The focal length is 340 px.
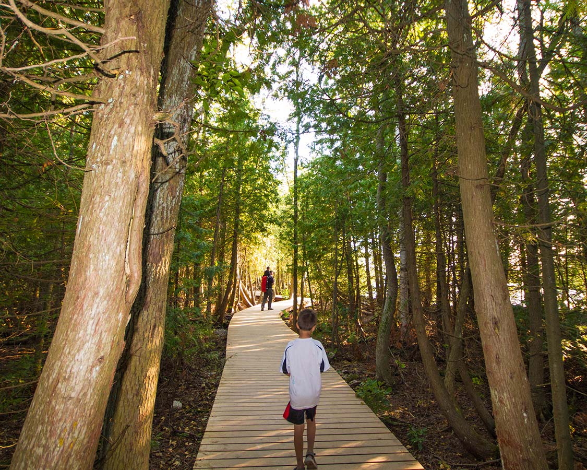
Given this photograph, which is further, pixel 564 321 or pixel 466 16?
pixel 564 321

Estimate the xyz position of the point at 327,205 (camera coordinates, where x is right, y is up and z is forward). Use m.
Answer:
(1.12, 0.98, 11.16)

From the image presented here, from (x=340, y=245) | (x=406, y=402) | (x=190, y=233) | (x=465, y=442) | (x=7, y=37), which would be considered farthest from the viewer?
(x=340, y=245)

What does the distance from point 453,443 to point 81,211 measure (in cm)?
640

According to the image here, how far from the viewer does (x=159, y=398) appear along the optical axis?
669 cm

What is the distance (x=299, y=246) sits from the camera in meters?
12.8

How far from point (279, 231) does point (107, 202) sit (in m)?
17.6

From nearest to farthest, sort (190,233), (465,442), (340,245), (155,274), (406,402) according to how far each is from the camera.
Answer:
(155,274) < (465,442) < (406,402) < (190,233) < (340,245)

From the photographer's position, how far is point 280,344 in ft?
33.8

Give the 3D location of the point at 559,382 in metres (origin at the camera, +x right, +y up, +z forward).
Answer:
(3.30, -1.82, 4.18)

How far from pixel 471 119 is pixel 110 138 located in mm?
3445

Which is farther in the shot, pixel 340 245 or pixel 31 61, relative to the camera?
pixel 340 245

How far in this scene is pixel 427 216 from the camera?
839 cm

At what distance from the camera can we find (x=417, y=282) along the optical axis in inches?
219

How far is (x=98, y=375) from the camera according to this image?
1.70m

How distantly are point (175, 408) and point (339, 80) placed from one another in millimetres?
6480

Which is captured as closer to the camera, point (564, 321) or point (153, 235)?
point (153, 235)

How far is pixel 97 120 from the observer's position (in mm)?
1903

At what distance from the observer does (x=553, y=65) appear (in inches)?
192

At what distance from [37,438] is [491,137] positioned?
21.9 feet

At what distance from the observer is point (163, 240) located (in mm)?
3143

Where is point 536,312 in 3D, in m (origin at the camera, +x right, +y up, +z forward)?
(4.38, -1.40, 6.09)

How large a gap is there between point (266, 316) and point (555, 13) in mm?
14284
